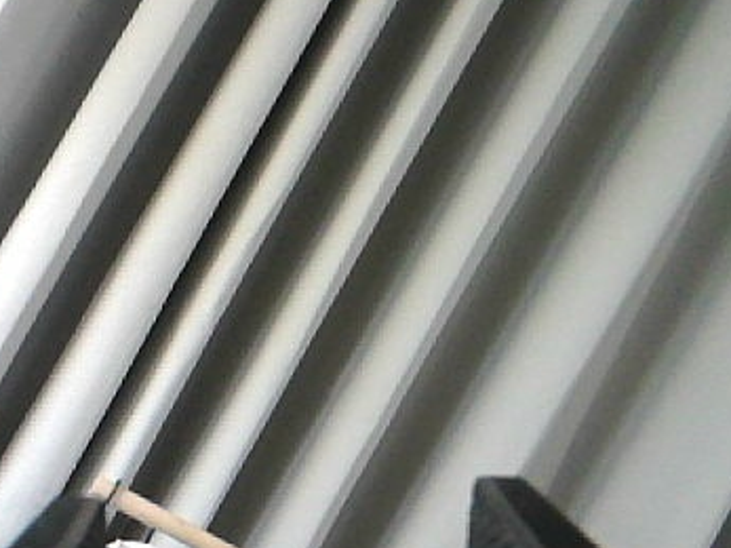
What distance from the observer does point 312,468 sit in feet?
2.779

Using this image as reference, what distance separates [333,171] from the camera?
0.860 meters

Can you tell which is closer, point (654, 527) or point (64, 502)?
point (64, 502)

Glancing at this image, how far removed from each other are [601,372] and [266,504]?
305 mm

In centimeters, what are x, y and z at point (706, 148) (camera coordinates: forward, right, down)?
(88.3, 28.3, -10.4)

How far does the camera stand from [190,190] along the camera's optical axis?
81.3cm

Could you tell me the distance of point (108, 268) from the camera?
2.755 feet

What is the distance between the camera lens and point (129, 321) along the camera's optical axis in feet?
2.626

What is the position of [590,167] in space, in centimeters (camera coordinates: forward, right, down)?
(90.4, 19.3, -9.1)

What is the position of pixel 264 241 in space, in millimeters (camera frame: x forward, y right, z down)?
(860, -85, -27)

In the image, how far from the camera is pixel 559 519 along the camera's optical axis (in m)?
0.106

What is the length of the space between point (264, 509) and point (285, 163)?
28.4 cm

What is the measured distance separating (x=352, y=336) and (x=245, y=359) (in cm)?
9.3

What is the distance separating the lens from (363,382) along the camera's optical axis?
2.798ft

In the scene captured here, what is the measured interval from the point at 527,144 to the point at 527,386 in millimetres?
202

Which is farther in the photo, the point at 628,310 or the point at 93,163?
the point at 628,310

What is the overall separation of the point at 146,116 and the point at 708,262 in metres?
0.502

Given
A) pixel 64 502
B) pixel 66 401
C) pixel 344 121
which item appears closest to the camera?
pixel 64 502

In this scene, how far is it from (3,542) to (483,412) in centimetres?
40.3

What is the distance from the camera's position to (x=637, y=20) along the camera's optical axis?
0.930 m

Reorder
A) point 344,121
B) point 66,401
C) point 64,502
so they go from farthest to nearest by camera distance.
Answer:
point 344,121 → point 66,401 → point 64,502

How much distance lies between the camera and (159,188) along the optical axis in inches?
32.52
